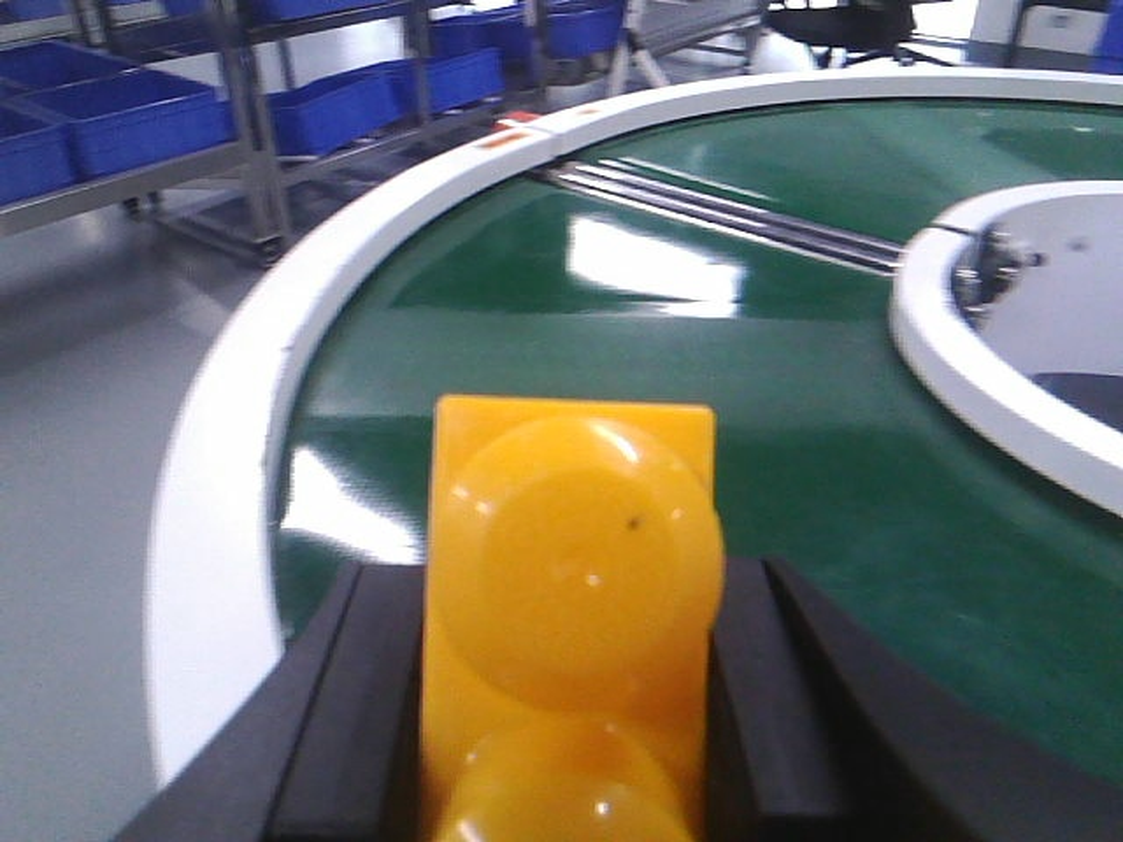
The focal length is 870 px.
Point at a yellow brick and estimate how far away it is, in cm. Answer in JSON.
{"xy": [572, 597], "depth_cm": 9.1}
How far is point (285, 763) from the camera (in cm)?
8.0
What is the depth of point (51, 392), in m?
2.13
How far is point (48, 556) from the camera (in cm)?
165.1
